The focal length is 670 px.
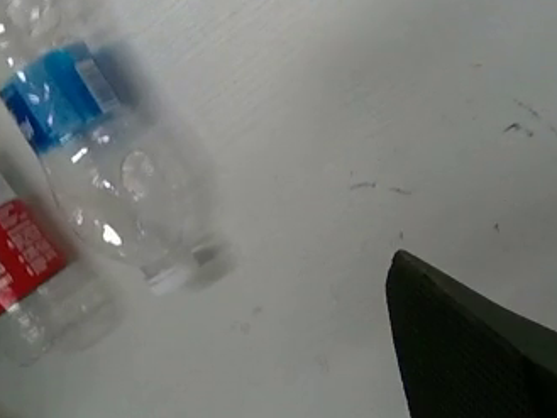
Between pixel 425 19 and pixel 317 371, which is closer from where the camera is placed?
pixel 425 19

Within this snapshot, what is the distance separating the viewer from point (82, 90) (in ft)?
1.138

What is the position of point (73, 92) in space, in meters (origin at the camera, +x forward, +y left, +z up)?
(0.345, 0.110, 0.063)

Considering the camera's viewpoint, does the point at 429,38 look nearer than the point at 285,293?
Yes

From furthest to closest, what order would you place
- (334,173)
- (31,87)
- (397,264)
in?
1. (334,173)
2. (31,87)
3. (397,264)

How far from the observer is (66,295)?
0.423 metres

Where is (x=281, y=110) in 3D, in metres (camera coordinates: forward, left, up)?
(0.378, -0.002, 0.056)

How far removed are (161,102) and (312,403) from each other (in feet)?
0.693

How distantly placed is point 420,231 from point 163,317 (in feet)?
0.562

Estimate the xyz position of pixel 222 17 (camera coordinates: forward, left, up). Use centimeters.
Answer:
(36.8, 3.1, 10.7)

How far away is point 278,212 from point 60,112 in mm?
138

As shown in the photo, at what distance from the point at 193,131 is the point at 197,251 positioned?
76mm

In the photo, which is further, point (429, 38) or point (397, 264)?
point (429, 38)

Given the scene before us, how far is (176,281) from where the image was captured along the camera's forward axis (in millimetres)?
420

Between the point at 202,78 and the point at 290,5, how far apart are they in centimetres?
6.5

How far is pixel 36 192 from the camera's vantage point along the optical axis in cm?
42.0

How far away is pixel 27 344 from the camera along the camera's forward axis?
397 millimetres

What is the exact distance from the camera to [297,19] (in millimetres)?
361

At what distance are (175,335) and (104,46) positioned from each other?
0.189 meters

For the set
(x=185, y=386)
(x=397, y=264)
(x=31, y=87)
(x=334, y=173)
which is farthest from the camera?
(x=185, y=386)

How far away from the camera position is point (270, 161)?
38.7 cm

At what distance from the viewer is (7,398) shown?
0.471 meters

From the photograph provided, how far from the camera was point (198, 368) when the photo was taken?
1.428 feet
